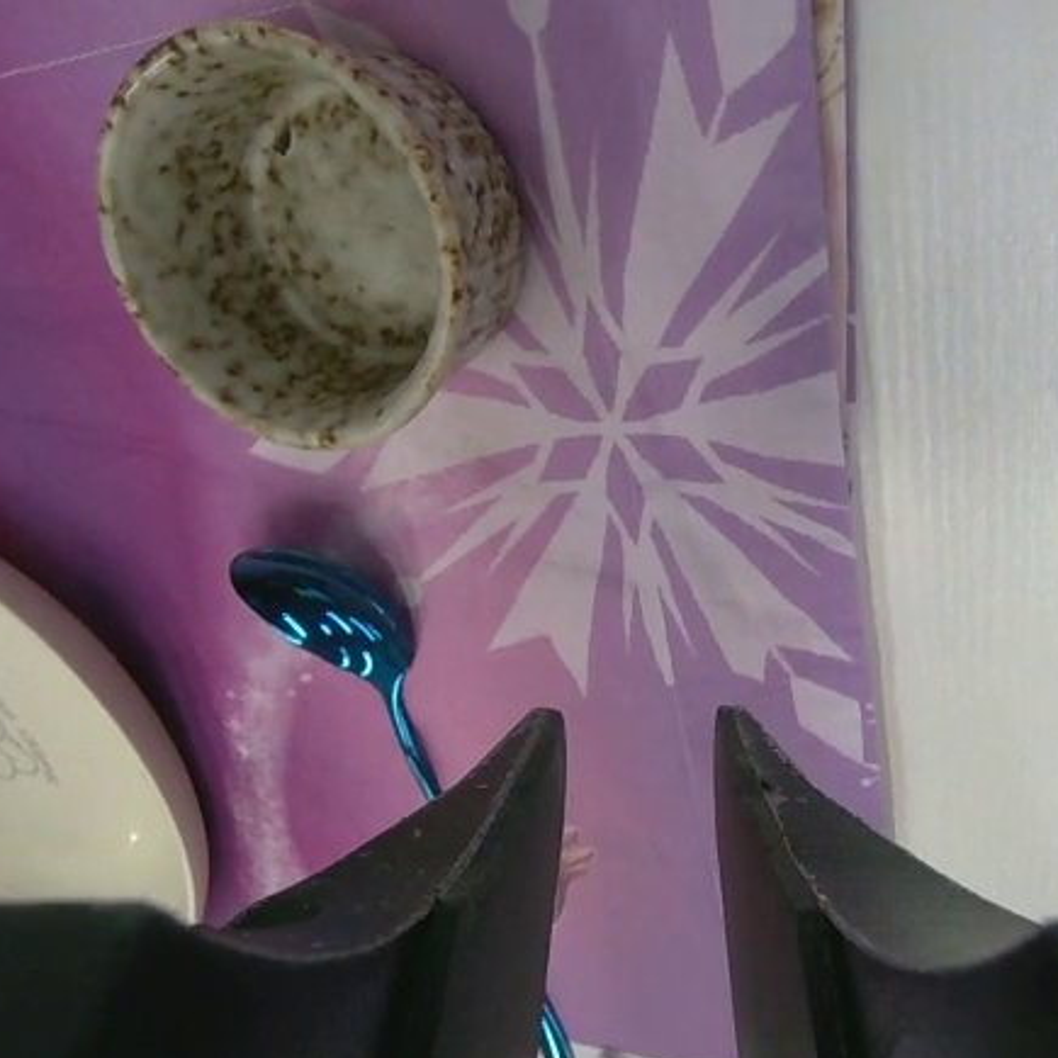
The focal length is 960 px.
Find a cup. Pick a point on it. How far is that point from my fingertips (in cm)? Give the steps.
Where the fingertips would meet: at (637, 721), depth ≈ 14.9 cm
Cup: at (312, 212), depth ≈ 19.6 cm
Ahead = object depth - fingertip depth = 19.6 - 14.9 = 4.7 cm
Right of the fingertips ≈ -6.9 cm
Down from the fingertips ≈ -9.9 cm
Total distance = sqrt(ahead^2 + right^2 + down^2) = sqrt(4.7^2 + (-6.9)^2 + (-9.9)^2) = 13.0 cm
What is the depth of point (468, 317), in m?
0.171
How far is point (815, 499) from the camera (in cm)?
19.9
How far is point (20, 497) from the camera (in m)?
0.263
